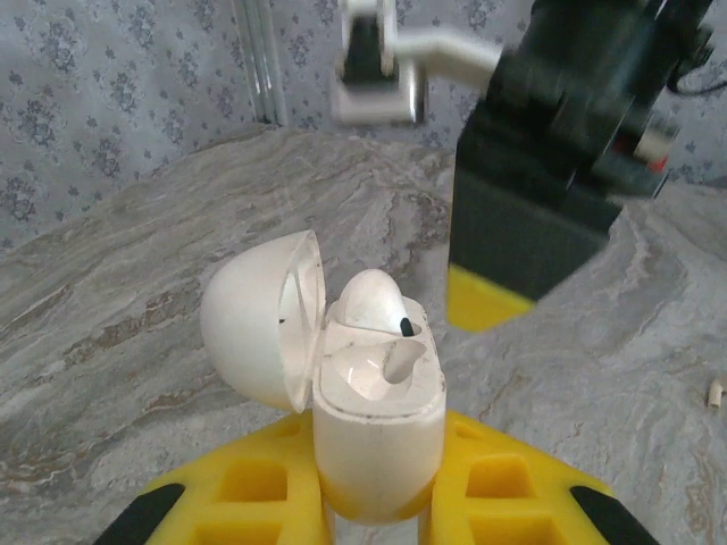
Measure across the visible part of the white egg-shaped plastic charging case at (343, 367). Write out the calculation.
Real span ≈ 4.7 cm
Edges: (245, 252), (434, 474)
Span in the image = sqrt((434 - 245)^2 + (474 - 252)^2) = 292 px
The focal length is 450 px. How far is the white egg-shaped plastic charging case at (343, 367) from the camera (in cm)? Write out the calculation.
Distance from the camera = focal length * real span / span in the image = 450 * 4.7 / 292 = 7.2 cm
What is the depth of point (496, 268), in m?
0.16
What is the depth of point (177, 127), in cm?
65.4
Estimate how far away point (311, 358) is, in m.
0.07
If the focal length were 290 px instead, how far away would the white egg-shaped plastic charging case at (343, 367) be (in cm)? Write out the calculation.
Distance from the camera = focal length * real span / span in the image = 290 * 4.7 / 292 = 4.7 cm
